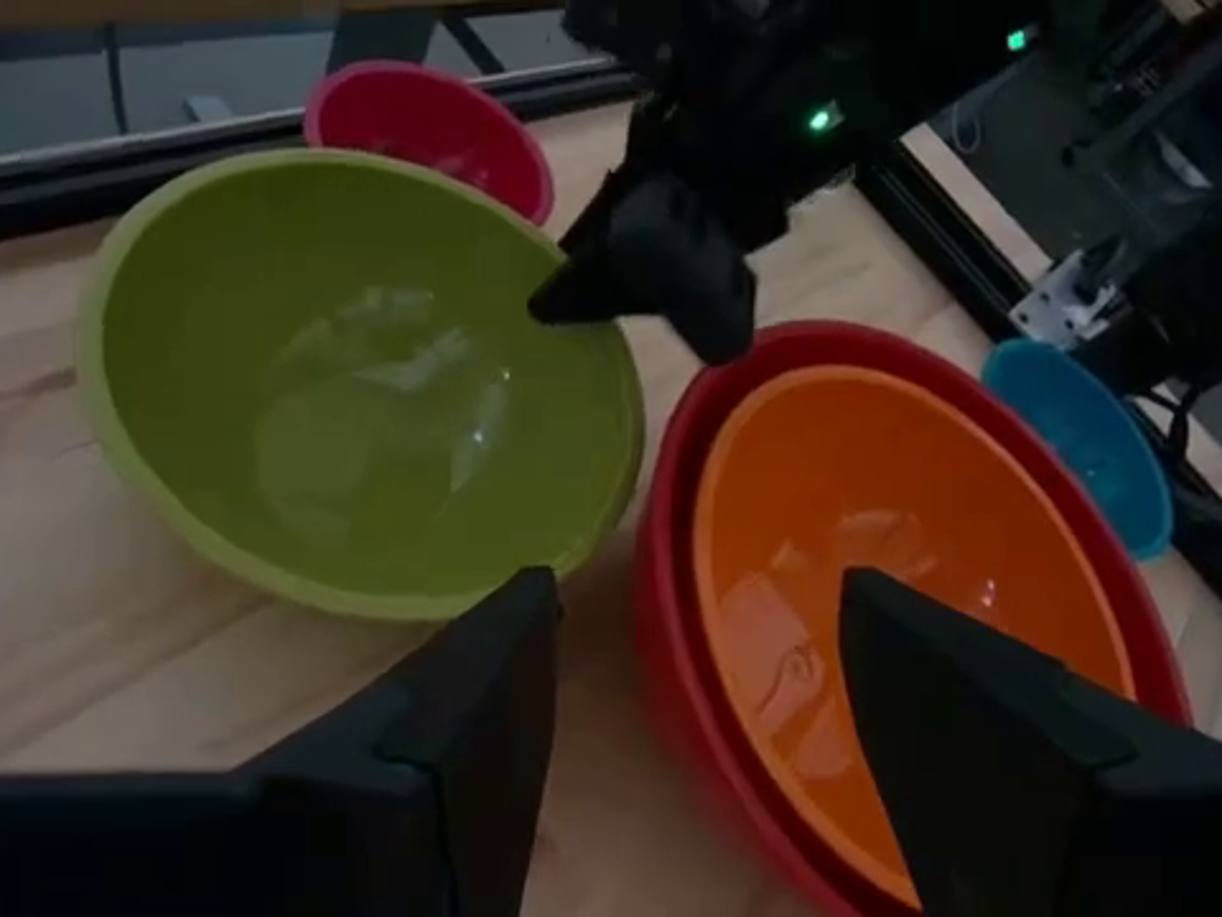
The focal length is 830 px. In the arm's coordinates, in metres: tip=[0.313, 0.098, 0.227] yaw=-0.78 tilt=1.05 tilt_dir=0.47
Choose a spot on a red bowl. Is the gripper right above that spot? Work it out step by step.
Red bowl: pixel (395, 110)
Where the gripper would land: (343, 875)
Offset right in the picture ~ -0.054 m (as if seen from straight overhead; perspective puts the point's pixel right of the landing spot)
Offset up in the picture ~ 0.338 m
Picture right, in the arm's axes = (cos(yaw), sin(yaw)) = (cos(-0.78), sin(-0.78)) = (0.711, -0.703)
Picture up, in the arm's axes = (-sin(yaw), cos(yaw)) = (0.703, 0.711)
Move = offset right * picture right + offset up * picture up = -0.054 * (0.711, -0.703) + 0.338 * (0.703, 0.711) = (0.199, 0.278) m
Target = tip + move = (0.313, 0.098) + (0.199, 0.278) = (0.512, 0.376) m
Distance to move = sqrt(0.199**2 + 0.278**2) = 0.342 m
Lined up (within 0.02 m)? 0.342 >= 0.02, so no
